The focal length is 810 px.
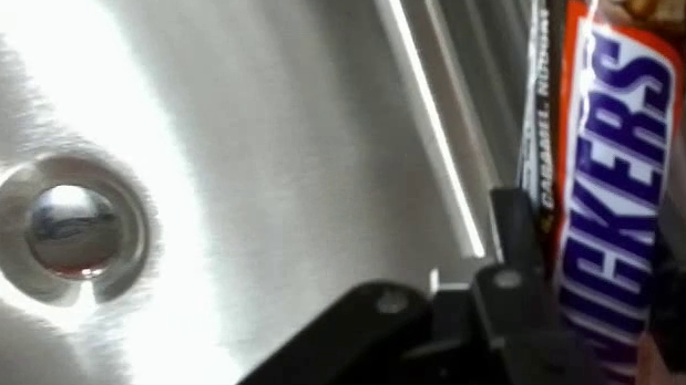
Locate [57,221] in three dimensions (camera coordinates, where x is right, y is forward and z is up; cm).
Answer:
(-12.0, 36.1, -1.2)

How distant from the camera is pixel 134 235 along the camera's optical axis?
35.9 centimetres

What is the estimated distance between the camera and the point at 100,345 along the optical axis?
1.228ft

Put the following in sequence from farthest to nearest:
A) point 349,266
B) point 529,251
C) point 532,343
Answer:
point 349,266
point 529,251
point 532,343

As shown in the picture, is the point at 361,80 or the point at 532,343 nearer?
the point at 532,343

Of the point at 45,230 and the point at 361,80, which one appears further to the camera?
the point at 45,230

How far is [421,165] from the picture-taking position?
12.93 inches

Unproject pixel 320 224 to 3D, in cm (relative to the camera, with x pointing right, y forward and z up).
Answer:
(-0.9, 34.4, -1.3)

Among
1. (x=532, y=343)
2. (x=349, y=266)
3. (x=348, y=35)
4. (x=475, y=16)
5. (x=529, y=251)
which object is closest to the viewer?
(x=532, y=343)

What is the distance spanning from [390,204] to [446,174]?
28 millimetres

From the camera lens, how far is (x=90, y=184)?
13.98 inches

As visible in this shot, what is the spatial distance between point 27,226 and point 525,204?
27.4 cm

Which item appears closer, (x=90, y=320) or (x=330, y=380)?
(x=330, y=380)

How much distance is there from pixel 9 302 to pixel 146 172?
8.7 cm

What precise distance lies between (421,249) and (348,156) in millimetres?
50

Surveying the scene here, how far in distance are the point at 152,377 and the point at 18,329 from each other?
0.202ft

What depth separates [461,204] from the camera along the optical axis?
32.6 centimetres

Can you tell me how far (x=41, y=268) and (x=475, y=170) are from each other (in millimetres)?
193

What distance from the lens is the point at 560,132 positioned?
13.3cm

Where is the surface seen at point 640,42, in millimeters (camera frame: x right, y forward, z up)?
(47, 123, 24)

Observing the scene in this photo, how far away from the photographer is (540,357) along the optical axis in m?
0.096

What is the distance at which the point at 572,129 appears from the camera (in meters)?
0.131

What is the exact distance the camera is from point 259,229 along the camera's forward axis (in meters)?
0.350
